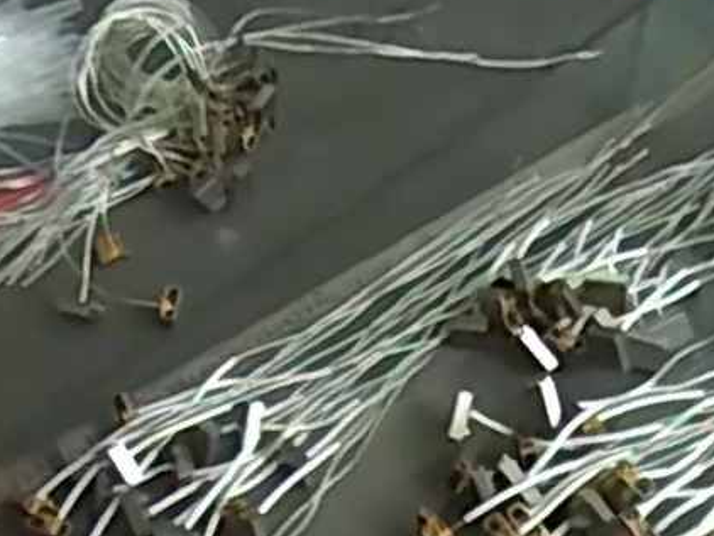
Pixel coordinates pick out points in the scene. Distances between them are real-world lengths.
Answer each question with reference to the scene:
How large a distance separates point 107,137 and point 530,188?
388 millimetres

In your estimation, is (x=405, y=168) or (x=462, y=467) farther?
(x=405, y=168)

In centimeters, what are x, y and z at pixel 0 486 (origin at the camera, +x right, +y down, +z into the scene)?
(-24.5, 15.0, 81.8)

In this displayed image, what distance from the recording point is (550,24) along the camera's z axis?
129.7 centimetres

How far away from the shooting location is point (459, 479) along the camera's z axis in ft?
2.54

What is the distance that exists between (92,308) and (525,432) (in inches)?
15.20

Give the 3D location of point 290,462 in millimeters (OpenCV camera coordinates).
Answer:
(-45, 131, 797)

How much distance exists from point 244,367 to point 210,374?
0.082 feet

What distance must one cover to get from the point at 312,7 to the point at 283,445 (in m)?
0.63

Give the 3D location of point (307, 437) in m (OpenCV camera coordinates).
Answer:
(-0.035, 0.118, 0.825)

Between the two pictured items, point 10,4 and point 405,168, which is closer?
point 405,168

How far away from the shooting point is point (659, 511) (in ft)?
2.38

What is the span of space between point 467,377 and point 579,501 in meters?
0.16

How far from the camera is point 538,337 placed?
33.85 inches

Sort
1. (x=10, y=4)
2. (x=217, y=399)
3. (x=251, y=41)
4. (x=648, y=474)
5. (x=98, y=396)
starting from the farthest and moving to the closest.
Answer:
(x=10, y=4), (x=251, y=41), (x=98, y=396), (x=217, y=399), (x=648, y=474)

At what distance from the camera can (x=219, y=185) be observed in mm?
1071

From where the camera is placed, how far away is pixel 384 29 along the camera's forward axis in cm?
130.6

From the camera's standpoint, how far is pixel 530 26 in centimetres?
129.3

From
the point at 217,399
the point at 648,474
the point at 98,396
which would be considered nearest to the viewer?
the point at 648,474

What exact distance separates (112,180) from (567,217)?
1.394 feet

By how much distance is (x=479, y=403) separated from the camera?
2.710ft

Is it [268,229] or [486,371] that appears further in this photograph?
[268,229]

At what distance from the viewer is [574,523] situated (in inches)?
28.62
